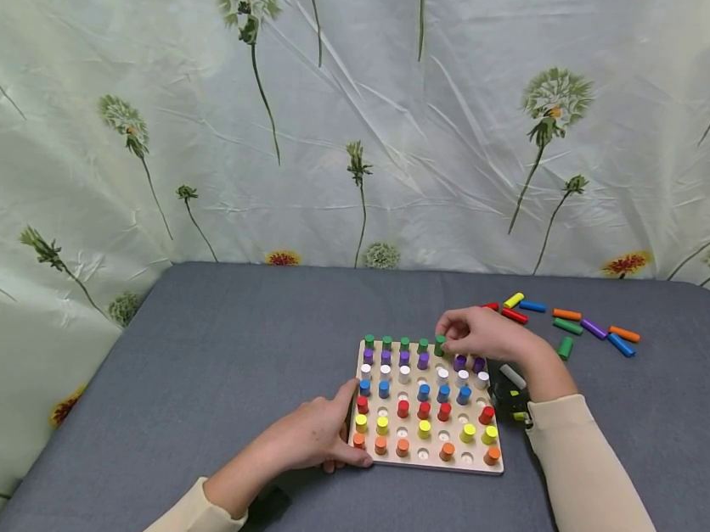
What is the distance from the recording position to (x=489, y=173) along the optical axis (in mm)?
597

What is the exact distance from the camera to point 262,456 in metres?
0.413

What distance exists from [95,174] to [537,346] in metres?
0.695

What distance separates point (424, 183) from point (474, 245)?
165mm

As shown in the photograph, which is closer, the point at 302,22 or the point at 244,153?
the point at 302,22

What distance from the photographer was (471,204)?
25.53 inches

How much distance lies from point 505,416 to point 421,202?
37.1 cm

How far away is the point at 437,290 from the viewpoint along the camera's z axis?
0.713 m

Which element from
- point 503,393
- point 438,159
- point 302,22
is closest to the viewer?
point 302,22

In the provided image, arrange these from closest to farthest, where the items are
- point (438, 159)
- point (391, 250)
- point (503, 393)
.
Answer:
point (503, 393) → point (438, 159) → point (391, 250)

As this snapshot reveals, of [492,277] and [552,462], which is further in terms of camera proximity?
[492,277]

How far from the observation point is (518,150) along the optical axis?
1.819ft

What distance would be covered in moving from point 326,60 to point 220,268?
18.57 inches

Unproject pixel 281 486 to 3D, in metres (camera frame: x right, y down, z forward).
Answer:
(-0.087, 0.290, 0.475)

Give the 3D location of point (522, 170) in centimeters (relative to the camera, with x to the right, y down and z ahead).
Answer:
(24.3, -15.4, 57.6)

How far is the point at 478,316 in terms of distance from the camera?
531mm

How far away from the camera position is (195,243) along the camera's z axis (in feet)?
2.502

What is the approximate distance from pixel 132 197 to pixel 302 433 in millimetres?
542

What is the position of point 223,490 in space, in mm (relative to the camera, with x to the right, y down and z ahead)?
(-129, 244, 393)

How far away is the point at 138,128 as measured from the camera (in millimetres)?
591

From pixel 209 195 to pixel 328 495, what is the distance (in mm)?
529

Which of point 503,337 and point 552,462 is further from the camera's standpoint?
point 503,337

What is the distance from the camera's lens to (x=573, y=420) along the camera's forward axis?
0.420 metres
